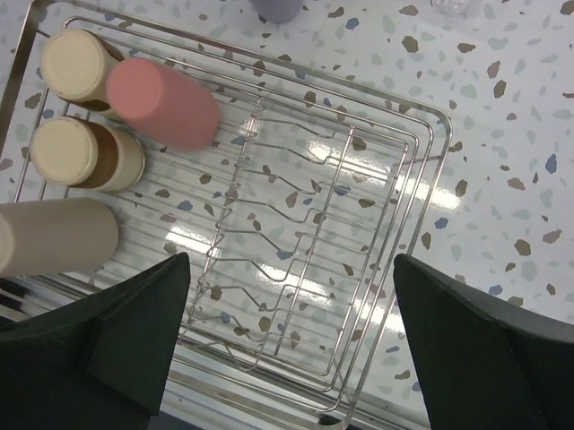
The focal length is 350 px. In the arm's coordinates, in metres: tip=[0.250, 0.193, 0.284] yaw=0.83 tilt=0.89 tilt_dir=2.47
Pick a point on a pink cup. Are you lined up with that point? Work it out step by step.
Pink cup: at (164, 103)
Spot straight below the gripper: (314, 238)
Offset right in the picture ≈ -0.121 m
Offset up in the picture ≈ 0.119 m
Picture right, in the arm's axes = (cos(yaw), sin(yaw)) = (cos(0.83), sin(0.83)) = (0.675, 0.738)
Picture up, in the arm's axes = (-sin(yaw), cos(yaw)) = (-0.738, 0.675)
Move = offset right × picture right + offset up × picture up = -0.121 × (0.675, 0.738) + 0.119 × (-0.738, 0.675) = (-0.169, -0.009) m
Goal = tip + move = (0.250, 0.193) + (-0.169, -0.009) = (0.081, 0.184) m
Length of the move = √((-0.169)² + (-0.009)²) = 0.169 m
Lined up (within 0.02 m)? 0.169 ≥ 0.02, so no
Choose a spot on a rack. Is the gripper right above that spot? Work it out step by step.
Rack: at (291, 214)
Spot straight below the gripper: (314, 238)
Offset right in the picture ≈ -0.026 m
Offset up in the picture ≈ 0.029 m
Picture right, in the arm's axes = (cos(yaw), sin(yaw)) = (cos(0.83), sin(0.83)) = (0.675, 0.738)
Picture up, in the arm's axes = (-sin(yaw), cos(yaw)) = (-0.738, 0.675)
Move = offset right × picture right + offset up × picture up = -0.026 × (0.675, 0.738) + 0.029 × (-0.738, 0.675) = (-0.039, 0.000) m
Goal = tip + move = (0.250, 0.193) + (-0.039, 0.000) = (0.211, 0.193) m
Length of the move = √((-0.039)² + 0.000²) = 0.039 m
Lined up (within 0.02 m)? 0.039 ≥ 0.02, so no
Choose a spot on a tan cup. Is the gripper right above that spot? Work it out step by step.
Tan cup: at (68, 235)
Spot straight below the gripper: (314, 238)
Offset right in the picture ≈ -0.234 m
Offset up in the picture ≈ 0.007 m
Picture right, in the arm's axes = (cos(yaw), sin(yaw)) = (cos(0.83), sin(0.83)) = (0.675, 0.738)
Picture up, in the arm's axes = (-sin(yaw), cos(yaw)) = (-0.738, 0.675)
Move = offset right × picture right + offset up × picture up = -0.234 × (0.675, 0.738) + 0.007 × (-0.738, 0.675) = (-0.163, -0.168) m
Goal = tip + move = (0.250, 0.193) + (-0.163, -0.168) = (0.087, 0.025) m
Length of the move = √((-0.163)² + (-0.168)²) = 0.234 m
Lined up (within 0.02 m)? 0.234 ≥ 0.02, so no
